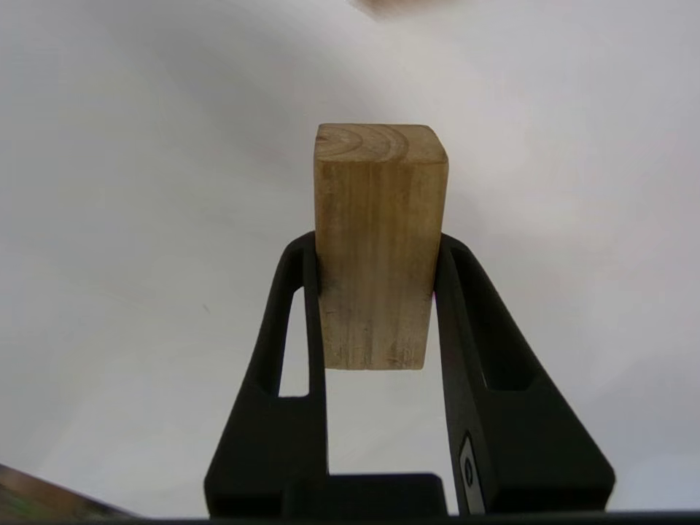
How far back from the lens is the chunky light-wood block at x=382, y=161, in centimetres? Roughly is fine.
10 cm
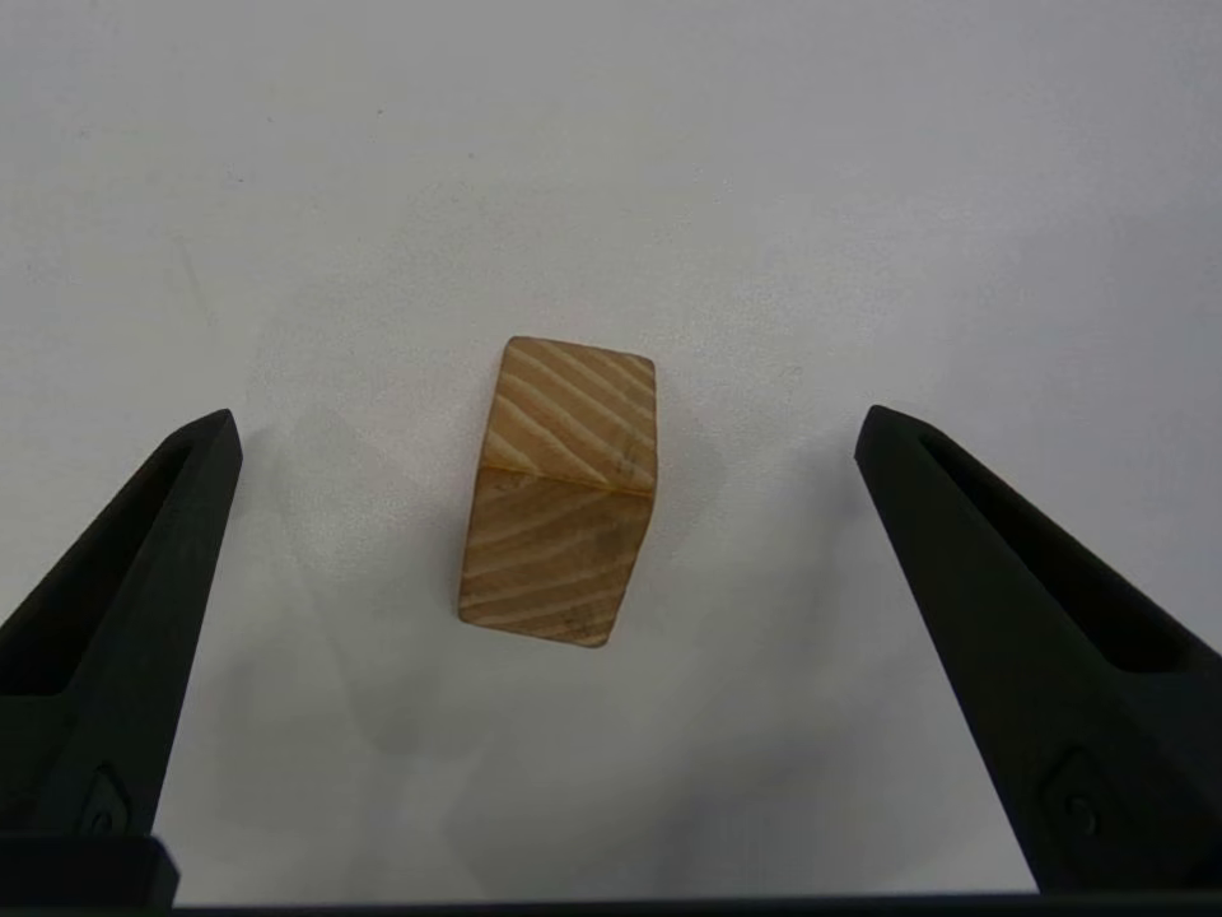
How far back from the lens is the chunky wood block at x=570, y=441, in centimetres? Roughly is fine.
11 cm
